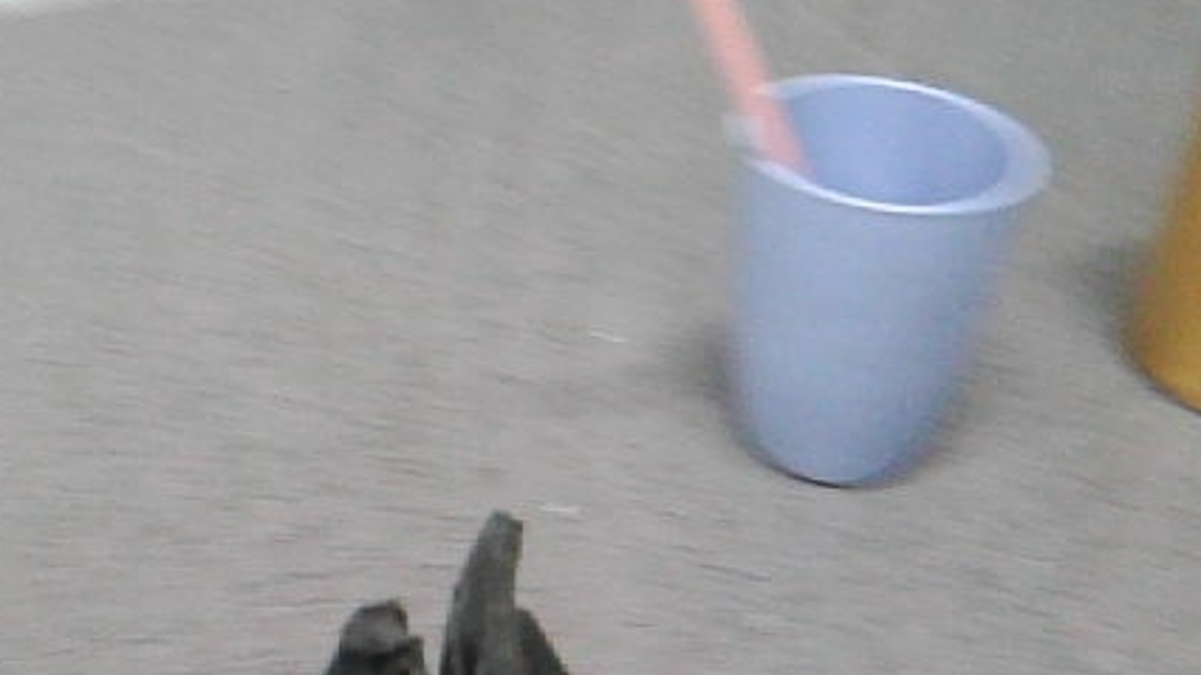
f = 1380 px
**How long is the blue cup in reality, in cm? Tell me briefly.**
11.9 cm, roughly.

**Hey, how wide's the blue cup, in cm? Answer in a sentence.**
I'd estimate 7.1 cm.

